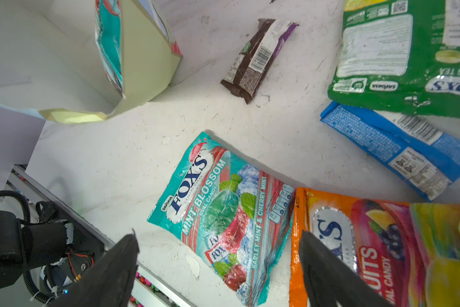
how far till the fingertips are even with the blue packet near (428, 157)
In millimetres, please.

I'd say 77 millimetres.

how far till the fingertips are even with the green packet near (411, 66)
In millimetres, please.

I'd say 123 millimetres.

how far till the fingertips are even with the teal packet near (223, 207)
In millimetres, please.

I'd say 96 millimetres.

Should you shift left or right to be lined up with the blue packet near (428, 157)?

For the blue packet near (428, 157), it's right.

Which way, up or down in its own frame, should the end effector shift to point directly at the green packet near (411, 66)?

It's up in the gripper's frame.

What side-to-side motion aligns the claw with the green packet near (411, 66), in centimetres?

My estimate is 19.0 centimetres to the right.

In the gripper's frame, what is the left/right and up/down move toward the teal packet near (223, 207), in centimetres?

Shift 1.1 centimetres to the right and 7.9 centimetres down.

